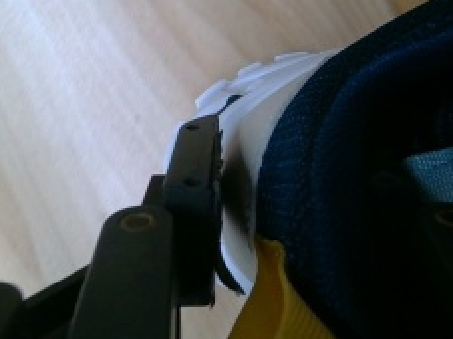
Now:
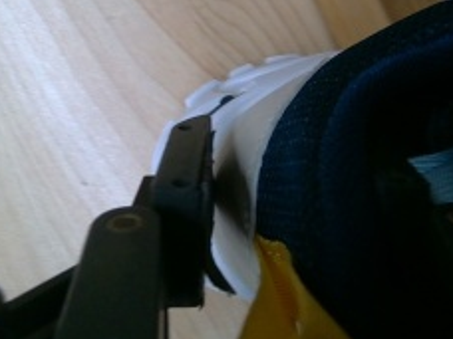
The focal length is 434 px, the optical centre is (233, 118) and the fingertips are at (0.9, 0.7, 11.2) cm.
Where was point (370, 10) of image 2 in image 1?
out of view
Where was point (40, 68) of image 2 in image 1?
[96, 10]
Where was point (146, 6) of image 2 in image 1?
out of view
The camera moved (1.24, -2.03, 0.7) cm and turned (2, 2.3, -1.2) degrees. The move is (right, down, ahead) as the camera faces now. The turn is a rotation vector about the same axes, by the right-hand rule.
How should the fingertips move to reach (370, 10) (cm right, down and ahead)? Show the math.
In image 1: out of view, so can't triangulate
Depth by eye ≈ 16.9 cm
Right of the camera = (x - centre x) · depth / focal length = (370 - 233) · 16.9 / 434 = 5.3 cm
Down from the camera = (y - centre y) · depth / focal length = (10 - 118) · 16.9 / 434 = -4.2 cm
From the fingertips = (right, down, depth) - fingertips = (5.3, -4.2, 16.9) - (0.9, 0.7, 11.2) = (4.4, -4.9, 5.7) cm
Between the fingers? no
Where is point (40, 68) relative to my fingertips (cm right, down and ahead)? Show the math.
In image 1: (96, 10)
Lens distortion: small
Corrected for the turn = (96, 10) rotated by (-2, -2.3, 1.2) degrees = (80, 22)
Disparity in y = 22 - 68 = -46 px
Pixels from centre = 22 - 118 = -96 px
Depth = (focal length · move down - pixels from centre · move ahead) / disparity = (434 · (-2.03) - (-96) · 0.7) / (-46) = (-881.02 - (-67.2)) / (-46) = -813.82 / (-46) = 17.7 cm
Right of the camera = (x - centre x) · depth / focal length = (40 - 233) · 17.7 / 434 = -7.9 cm
Down from the camera = (y - centre y) · depth / focal length = (68 - 118) · 17.7 / 434 = -2.0 cm
From the fingertips = (right, down, depth) - fingertips = (-7.9, -2.0, 17.7) - (0.9, 0.7, 11.2) = (-8.8, -2.7, 6.5) cm
Between the fingers? no
